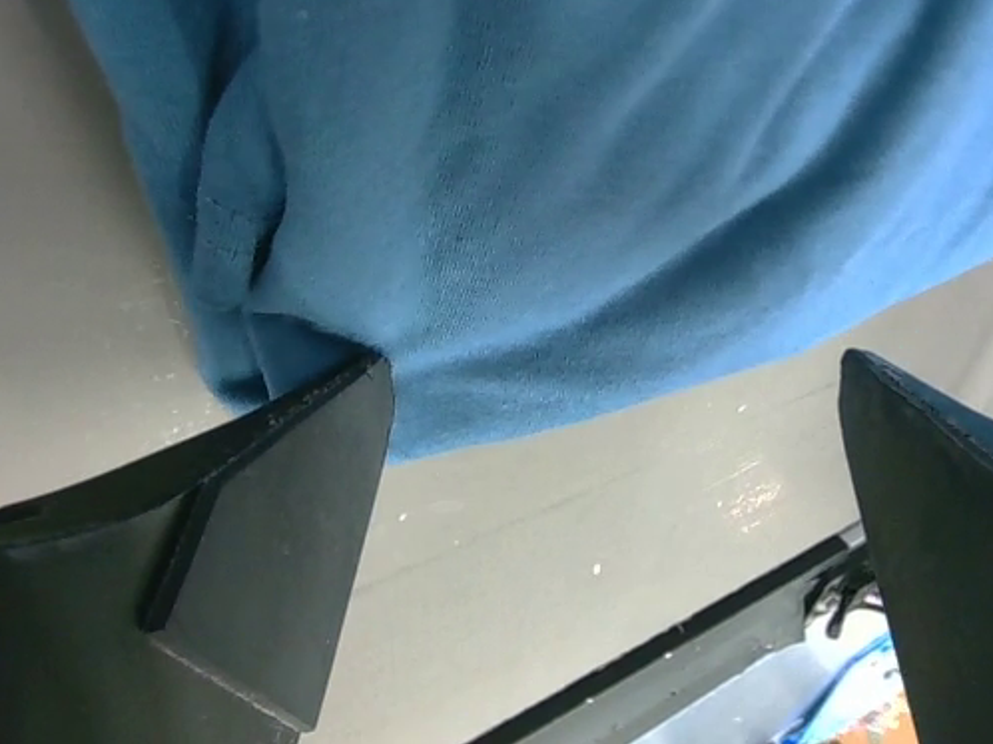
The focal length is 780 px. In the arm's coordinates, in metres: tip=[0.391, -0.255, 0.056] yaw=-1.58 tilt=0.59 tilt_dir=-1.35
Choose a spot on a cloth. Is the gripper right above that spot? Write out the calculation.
Cloth: at (571, 100)
Spot straight below the gripper: (589, 344)
Offset right in the image ≈ -0.007 m
Offset up in the image ≈ 0.062 m
Image right, in the arm's axes = (cos(yaw), sin(yaw)) = (cos(-1.58), sin(-1.58)) = (-0.009, -1.000)
Image up, in the arm's axes = (-sin(yaw), cos(yaw)) = (1.000, -0.009)
Move = offset right × image right + offset up × image up = -0.007 × (-0.009, -1.000) + 0.062 × (1.000, -0.009) = (0.062, 0.006) m
Target = tip + move = (0.391, -0.255) + (0.062, 0.006) = (0.453, -0.249) m
Length of the move = √(0.062² + 0.006²) = 0.062 m
Lined up (within 0.02 m)? 0.062 ≥ 0.02, so no
